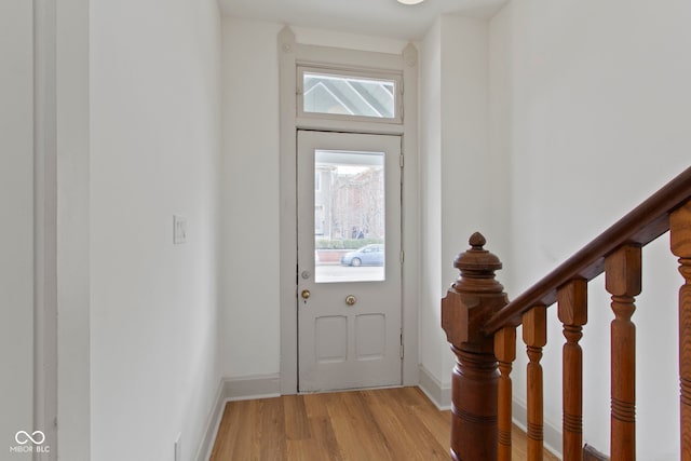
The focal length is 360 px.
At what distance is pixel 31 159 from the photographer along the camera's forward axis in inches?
18.2

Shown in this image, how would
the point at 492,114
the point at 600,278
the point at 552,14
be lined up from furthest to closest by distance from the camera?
1. the point at 492,114
2. the point at 552,14
3. the point at 600,278

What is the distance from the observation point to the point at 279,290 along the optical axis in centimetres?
263

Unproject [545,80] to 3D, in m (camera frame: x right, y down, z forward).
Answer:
(1.17, -0.88, 2.08)

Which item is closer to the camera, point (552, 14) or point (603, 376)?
point (603, 376)

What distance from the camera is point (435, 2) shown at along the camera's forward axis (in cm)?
234

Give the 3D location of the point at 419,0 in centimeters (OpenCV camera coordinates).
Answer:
(48, -148, 229)

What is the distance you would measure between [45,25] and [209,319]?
1.87 metres

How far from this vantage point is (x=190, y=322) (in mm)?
1634

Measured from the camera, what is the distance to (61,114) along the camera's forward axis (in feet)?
1.68

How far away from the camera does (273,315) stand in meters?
2.61

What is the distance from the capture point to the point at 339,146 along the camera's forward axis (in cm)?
271

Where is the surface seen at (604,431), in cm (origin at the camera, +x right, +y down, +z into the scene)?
(125, 97, 172)

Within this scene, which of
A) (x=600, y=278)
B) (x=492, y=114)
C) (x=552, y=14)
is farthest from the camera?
(x=492, y=114)

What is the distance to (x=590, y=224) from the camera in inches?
70.5

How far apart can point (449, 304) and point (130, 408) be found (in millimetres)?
926

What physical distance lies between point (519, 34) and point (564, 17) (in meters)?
0.36

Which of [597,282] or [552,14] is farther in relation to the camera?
[552,14]

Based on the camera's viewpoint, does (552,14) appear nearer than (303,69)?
Yes

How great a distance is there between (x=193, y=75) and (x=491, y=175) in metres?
1.99

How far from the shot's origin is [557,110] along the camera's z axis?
2.00 metres

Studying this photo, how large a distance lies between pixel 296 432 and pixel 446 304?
62.8 inches

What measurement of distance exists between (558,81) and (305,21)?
173 centimetres
